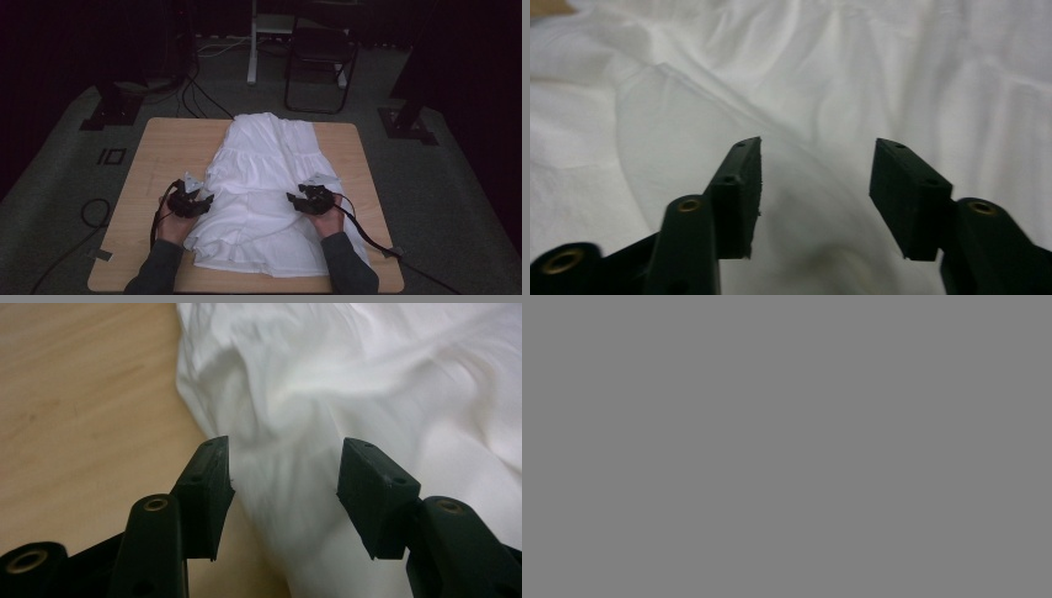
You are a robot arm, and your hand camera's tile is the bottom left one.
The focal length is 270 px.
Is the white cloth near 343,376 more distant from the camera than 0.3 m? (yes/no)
No.

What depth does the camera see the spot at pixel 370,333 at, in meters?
0.223 m.

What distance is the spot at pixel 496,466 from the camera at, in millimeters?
165 mm.

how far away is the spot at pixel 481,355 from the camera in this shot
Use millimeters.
207 mm.

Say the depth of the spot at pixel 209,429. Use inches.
7.5 in.

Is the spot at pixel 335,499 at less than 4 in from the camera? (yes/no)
No.

